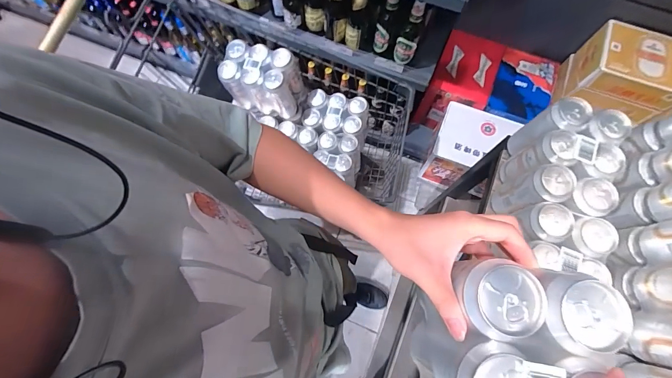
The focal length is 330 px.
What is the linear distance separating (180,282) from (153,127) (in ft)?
0.440

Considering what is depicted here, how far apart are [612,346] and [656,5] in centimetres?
136.0

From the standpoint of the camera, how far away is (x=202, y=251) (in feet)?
0.815

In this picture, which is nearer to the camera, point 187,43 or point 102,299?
point 102,299

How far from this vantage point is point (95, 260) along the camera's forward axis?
18.0 centimetres

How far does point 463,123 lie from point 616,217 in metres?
0.825

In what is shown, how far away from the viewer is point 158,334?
0.641 feet

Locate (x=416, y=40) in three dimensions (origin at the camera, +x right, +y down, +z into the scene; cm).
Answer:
(25.7, -47.1, 103.5)

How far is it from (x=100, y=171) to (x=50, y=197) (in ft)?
0.106

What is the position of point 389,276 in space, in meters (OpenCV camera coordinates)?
(0.246, 0.404, 1.501)

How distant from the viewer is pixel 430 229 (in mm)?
293

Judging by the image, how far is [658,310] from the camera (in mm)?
430

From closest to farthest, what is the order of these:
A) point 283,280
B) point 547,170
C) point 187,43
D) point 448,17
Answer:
1. point 283,280
2. point 547,170
3. point 448,17
4. point 187,43

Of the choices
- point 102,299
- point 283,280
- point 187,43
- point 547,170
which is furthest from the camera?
point 187,43

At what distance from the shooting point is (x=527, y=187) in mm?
560

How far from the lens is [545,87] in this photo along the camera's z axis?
1328mm

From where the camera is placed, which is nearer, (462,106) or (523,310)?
(523,310)

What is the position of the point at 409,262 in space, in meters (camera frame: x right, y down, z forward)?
(0.067, 0.066, 0.295)

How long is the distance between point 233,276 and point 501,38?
1.512 metres

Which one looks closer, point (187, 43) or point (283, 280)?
point (283, 280)

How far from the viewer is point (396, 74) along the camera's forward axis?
3.829 feet

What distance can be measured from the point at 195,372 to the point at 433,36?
129.1 cm

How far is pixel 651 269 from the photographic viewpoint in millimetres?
456
